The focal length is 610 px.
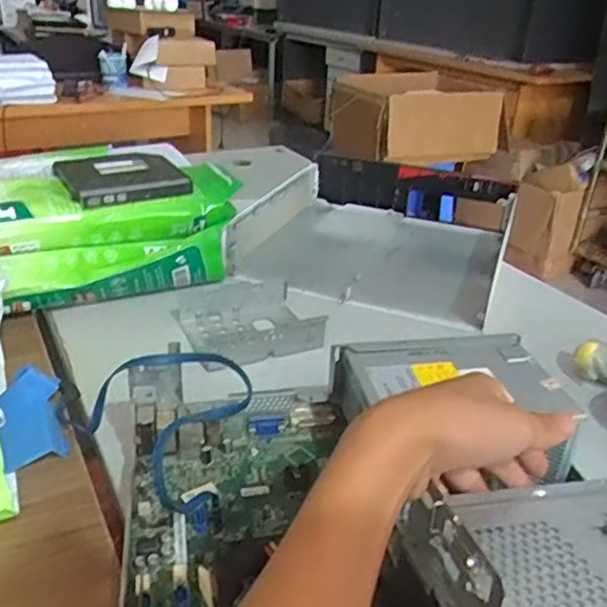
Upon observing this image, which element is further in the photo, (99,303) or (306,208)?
(306,208)

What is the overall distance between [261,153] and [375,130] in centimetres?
116.0

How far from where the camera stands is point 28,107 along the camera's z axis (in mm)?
1770

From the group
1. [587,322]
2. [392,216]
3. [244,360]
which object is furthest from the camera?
[392,216]

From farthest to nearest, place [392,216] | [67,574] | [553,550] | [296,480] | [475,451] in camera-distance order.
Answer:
[392,216] → [296,480] → [67,574] → [553,550] → [475,451]

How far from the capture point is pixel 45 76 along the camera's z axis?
1820mm

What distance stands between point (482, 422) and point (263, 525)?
0.204 meters

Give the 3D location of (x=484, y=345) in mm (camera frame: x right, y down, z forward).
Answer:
(150, 35, 510)

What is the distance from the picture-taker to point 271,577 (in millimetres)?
218

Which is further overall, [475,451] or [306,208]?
[306,208]

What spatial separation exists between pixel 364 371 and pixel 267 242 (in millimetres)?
450

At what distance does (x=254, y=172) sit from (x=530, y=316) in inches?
26.25

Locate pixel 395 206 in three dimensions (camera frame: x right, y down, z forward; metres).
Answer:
(0.155, -0.165, 1.039)

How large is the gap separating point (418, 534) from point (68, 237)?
0.522 meters

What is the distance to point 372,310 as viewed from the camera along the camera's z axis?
744 millimetres

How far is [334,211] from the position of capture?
3.474 feet

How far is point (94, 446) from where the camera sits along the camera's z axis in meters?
0.524

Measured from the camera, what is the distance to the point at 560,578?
0.314 m

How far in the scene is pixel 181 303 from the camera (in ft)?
2.291

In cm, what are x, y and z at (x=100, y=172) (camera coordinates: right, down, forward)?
(-25.1, -16.2, 75.9)

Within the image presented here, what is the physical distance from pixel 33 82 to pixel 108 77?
0.402 metres

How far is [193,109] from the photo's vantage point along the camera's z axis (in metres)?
2.125

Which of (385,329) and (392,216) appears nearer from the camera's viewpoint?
(385,329)
